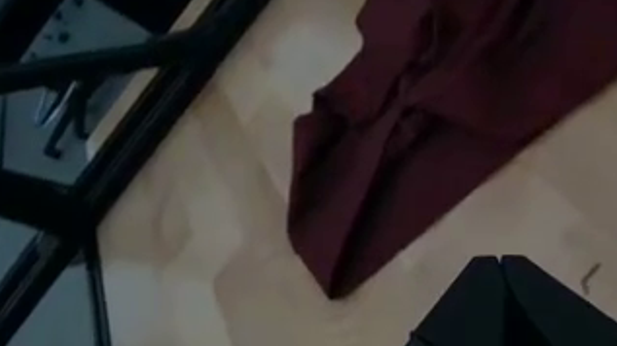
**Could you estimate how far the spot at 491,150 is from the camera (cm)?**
32.4

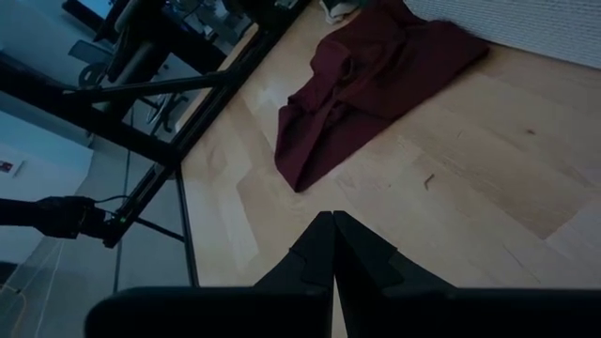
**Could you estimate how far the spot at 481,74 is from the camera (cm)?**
27.8

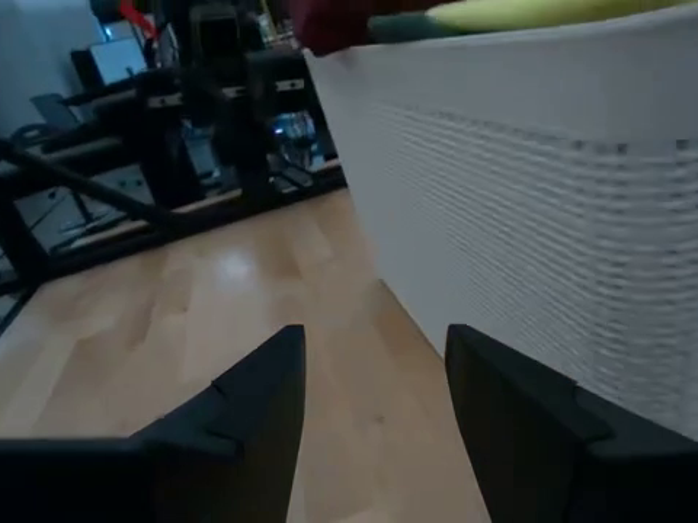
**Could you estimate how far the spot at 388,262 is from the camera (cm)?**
39.2

